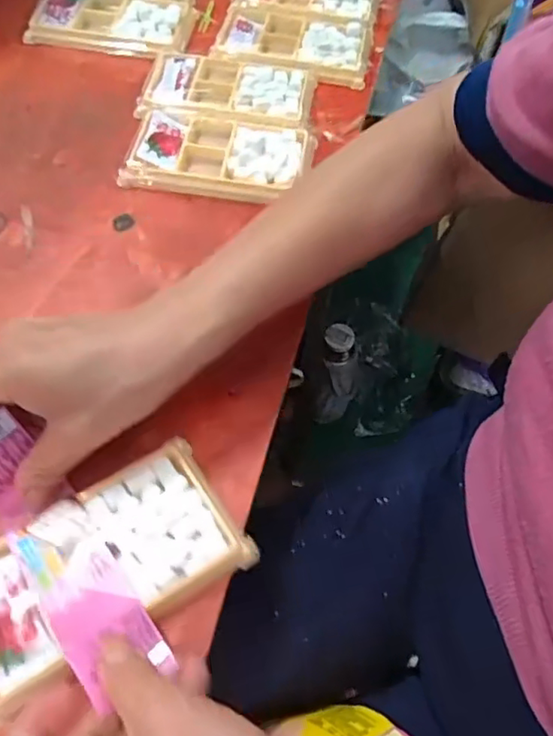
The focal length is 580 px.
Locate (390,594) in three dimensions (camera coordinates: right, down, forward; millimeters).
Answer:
(72, 143, 353)

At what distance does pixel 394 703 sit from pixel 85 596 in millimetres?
197

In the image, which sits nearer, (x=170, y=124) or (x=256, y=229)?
(x=256, y=229)

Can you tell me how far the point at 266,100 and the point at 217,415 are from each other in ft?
0.92

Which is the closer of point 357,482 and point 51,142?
point 357,482

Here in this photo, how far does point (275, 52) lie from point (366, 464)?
36.5cm

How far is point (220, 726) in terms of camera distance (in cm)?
20.9

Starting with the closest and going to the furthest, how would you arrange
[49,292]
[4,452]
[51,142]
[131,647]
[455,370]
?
[131,647] < [4,452] < [49,292] < [51,142] < [455,370]

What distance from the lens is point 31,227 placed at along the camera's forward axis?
0.41m

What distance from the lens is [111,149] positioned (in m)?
0.46

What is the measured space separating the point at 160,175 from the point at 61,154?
0.263ft

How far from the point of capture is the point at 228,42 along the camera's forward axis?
0.51 meters

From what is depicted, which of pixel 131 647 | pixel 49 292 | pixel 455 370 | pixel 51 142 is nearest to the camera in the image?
pixel 131 647

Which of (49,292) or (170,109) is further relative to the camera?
(170,109)

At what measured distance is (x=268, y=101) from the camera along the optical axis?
0.48 meters

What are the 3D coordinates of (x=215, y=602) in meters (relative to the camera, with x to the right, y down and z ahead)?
(-0.029, 0.118, 0.283)

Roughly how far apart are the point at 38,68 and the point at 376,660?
1.721 feet

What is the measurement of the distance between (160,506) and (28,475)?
66 millimetres

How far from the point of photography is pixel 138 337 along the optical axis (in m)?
0.29

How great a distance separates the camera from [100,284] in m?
0.39

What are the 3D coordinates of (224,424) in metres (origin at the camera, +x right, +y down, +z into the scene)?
(-0.029, 0.034, 0.337)

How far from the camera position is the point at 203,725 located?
20.8 cm

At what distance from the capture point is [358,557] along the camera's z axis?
0.36 metres
